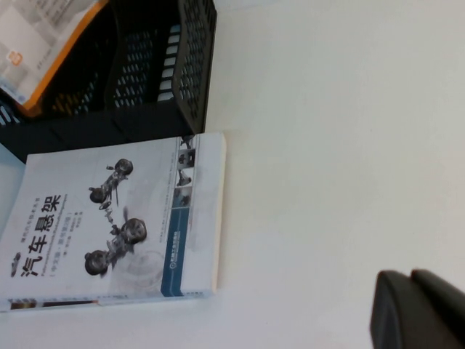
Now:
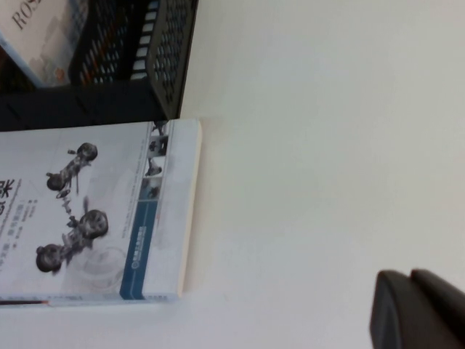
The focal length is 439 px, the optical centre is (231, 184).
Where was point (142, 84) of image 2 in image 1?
[169, 105]
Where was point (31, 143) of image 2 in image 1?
[73, 162]
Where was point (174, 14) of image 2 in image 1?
[194, 37]
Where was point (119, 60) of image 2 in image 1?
[146, 82]
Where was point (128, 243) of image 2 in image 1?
[166, 247]
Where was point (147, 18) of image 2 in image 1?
[170, 41]
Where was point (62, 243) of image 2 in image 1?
[107, 249]
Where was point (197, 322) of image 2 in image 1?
[230, 315]
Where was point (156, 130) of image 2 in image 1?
[184, 144]
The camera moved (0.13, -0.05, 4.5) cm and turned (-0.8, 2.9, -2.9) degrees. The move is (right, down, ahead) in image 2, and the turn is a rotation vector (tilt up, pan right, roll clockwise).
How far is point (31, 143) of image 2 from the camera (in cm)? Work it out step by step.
In image 1: (73, 162)
Lens distortion: small
Without the rotation = (73, 162) rotated by (0.8, -2.9, 2.9) degrees = (49, 147)
Shift in x = 49 - 31 = 18 px
Pixels from centre = 49 - 231 = -182 px
Depth = (focal length · move right - pixels from centre · move ahead) / shift = (439 · 0.13 - (-182) · 4.5) / 18 = (57.07 - (-819)) / 18 = 876.07 / 18 = 48.7 cm
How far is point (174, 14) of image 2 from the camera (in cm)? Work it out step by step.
In image 1: (194, 37)
Lens distortion: small
Without the rotation = (194, 37) rotated by (0.8, -2.9, 2.9) degrees = (179, 27)
Shift in y = 27 - 14 = 13 px
Pixels from centre = 27 - 184 = -157 px
Depth = (focal length · move down - pixels from centre · move ahead) / shift = (439 · (-0.05) - (-157) · 4.5) / 13 = (-21.95 - (-706.5)) / 13 = 684.55 / 13 = 52.7 cm
